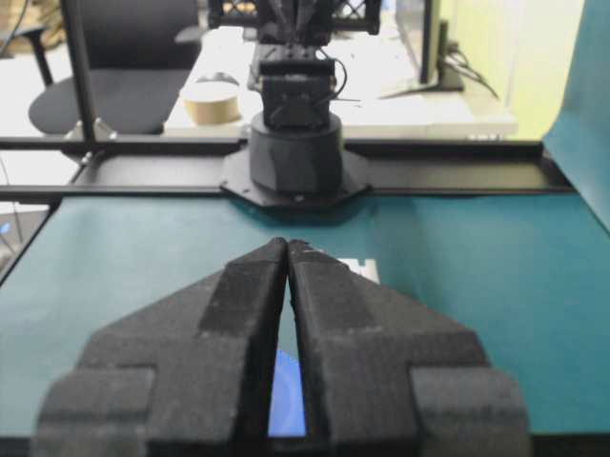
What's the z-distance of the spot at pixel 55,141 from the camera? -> Its depth is about 78.9 centimeters.
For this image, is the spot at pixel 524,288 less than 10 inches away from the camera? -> Nope.
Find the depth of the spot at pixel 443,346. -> The depth is 8.6 centimeters.
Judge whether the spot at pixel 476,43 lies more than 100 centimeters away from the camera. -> Yep.
